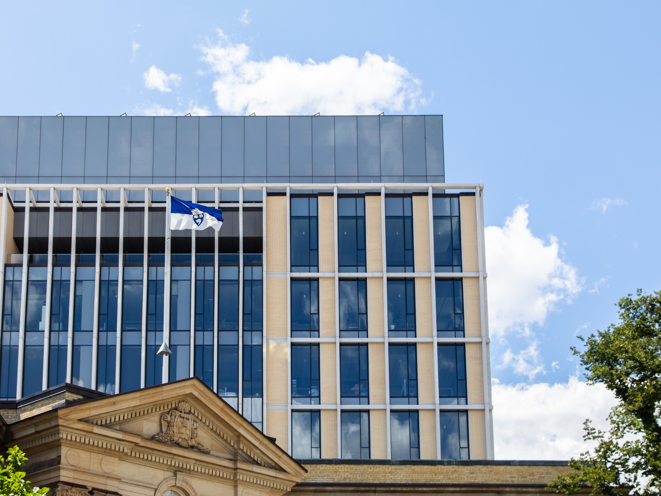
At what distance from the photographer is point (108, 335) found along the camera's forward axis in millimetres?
63987

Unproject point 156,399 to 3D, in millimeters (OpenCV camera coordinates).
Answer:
(-5190, 4529, 32216)

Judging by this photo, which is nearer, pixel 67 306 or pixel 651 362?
pixel 651 362

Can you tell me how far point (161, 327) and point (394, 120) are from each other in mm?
23113

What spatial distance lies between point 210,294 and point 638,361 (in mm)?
32738

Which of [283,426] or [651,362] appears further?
[283,426]

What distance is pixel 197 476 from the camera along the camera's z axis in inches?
1315

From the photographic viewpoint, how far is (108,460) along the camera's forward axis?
30.8 meters

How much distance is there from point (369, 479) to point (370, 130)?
128ft

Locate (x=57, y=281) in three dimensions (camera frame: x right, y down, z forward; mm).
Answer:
(-16480, 2019, 64772)

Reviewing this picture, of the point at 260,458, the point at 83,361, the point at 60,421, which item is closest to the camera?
the point at 60,421

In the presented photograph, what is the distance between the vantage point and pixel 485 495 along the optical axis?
39901 millimetres

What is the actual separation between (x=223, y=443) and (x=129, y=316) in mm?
31374

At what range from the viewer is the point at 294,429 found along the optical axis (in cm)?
6414

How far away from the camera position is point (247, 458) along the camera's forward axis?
35.2 m

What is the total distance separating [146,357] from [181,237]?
25.7 ft

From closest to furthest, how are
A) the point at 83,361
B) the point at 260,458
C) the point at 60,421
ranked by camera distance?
the point at 60,421, the point at 260,458, the point at 83,361

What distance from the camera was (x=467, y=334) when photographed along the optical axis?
66.9 meters

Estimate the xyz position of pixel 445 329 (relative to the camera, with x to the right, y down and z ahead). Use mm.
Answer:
(7062, 5015, 66914)

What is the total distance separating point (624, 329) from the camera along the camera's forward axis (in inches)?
1542

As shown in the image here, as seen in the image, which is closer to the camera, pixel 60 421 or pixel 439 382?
pixel 60 421

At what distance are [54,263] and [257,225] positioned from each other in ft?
41.6

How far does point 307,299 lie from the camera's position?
66.5 metres
